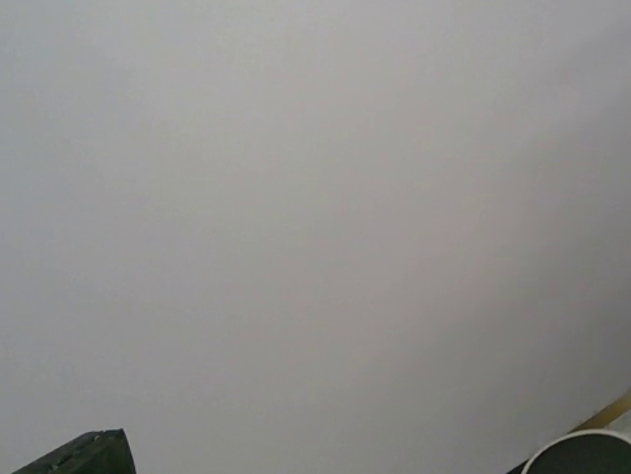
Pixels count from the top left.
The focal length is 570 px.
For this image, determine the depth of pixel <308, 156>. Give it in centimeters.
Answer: 50.8cm
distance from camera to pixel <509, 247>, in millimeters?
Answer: 537mm
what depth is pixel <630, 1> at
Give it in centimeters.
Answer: 51.3cm
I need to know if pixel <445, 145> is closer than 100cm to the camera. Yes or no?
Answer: yes
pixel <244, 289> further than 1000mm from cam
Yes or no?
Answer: no
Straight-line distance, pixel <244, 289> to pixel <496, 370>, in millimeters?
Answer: 263mm
